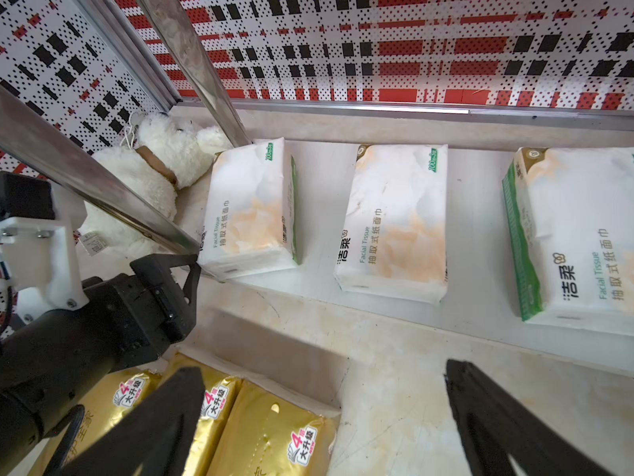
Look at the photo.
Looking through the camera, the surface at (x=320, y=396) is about 0.293 m away.
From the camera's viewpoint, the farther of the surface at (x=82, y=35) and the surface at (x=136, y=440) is the surface at (x=82, y=35).
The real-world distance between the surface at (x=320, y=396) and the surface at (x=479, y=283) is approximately 0.197 m.
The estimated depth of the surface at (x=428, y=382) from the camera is 0.277 m.
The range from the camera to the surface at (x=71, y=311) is 0.183 m.
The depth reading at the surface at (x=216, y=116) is 0.334 m.
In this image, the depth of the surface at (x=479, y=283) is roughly 0.243 m.
